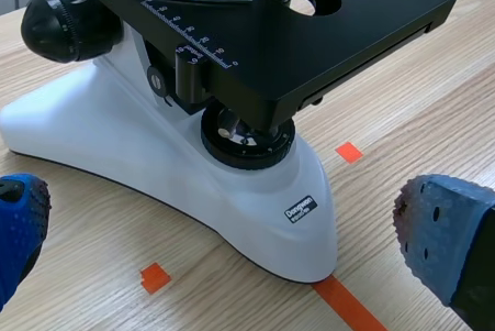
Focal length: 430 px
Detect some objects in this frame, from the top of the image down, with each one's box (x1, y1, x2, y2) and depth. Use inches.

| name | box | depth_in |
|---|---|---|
| orange tape | [336, 142, 363, 164] | 15.6 |
| orange tape | [140, 263, 171, 295] | 12.6 |

